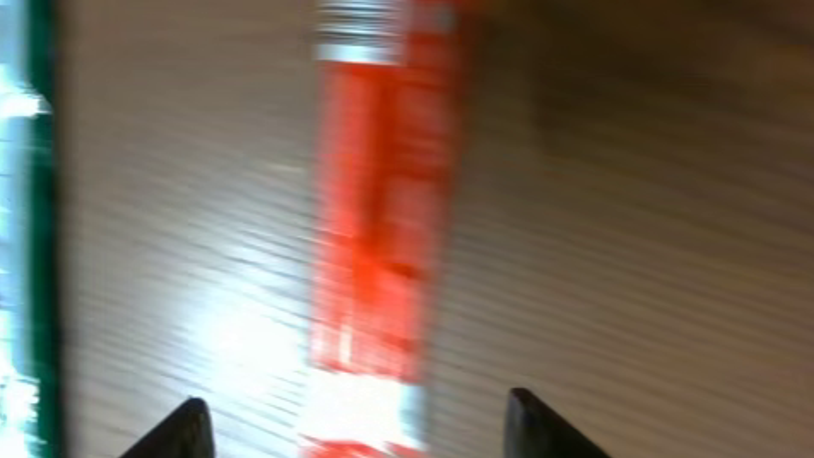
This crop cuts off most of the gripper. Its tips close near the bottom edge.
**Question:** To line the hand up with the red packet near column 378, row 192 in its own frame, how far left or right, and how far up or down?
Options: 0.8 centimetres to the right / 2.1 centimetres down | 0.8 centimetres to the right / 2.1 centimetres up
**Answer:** 0.8 centimetres to the right / 2.1 centimetres up

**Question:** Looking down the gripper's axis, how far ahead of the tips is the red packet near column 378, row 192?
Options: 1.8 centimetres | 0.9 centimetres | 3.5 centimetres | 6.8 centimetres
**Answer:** 6.8 centimetres

